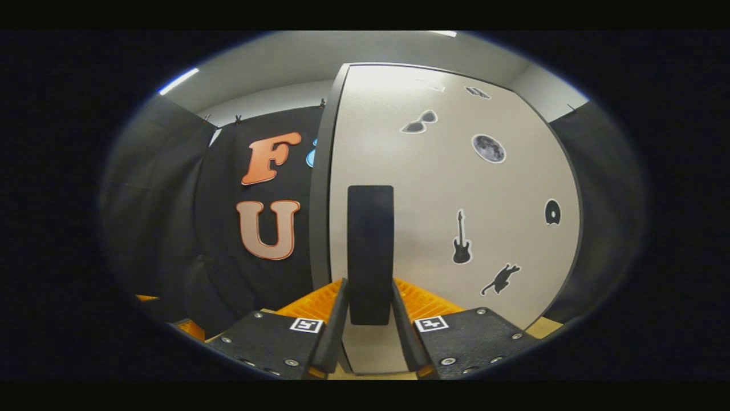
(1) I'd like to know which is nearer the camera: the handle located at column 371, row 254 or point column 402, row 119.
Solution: handle located at column 371, row 254
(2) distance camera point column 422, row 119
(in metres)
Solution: 0.170
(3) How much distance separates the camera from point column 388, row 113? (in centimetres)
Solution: 17.3
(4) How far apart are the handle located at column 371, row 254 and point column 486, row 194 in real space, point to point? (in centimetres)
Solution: 15.2
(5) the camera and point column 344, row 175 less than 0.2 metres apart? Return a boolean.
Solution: True
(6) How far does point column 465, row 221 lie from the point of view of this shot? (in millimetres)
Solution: 159
